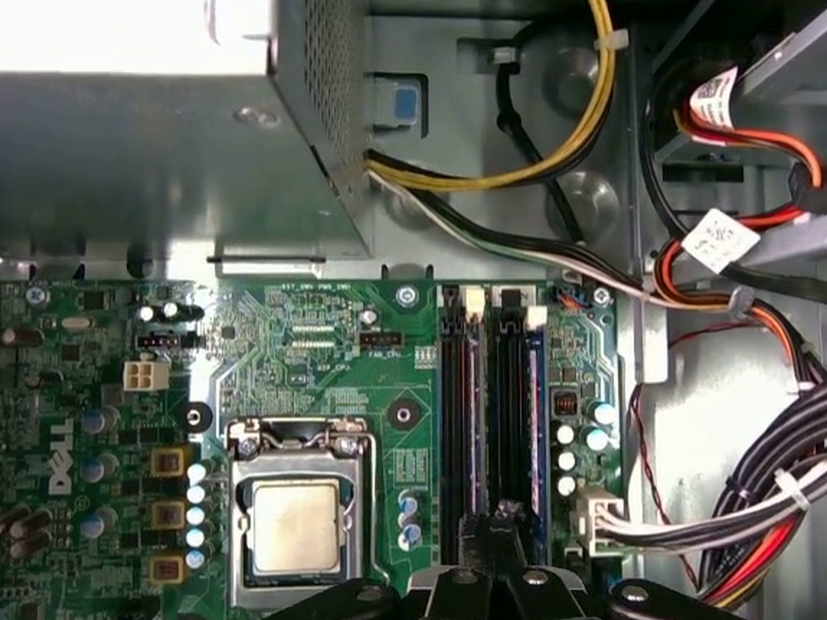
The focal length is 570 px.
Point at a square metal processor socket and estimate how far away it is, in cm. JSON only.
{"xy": [297, 516], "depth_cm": 19.8}
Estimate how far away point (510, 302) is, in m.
0.207
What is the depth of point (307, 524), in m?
0.198
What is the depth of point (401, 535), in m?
0.205
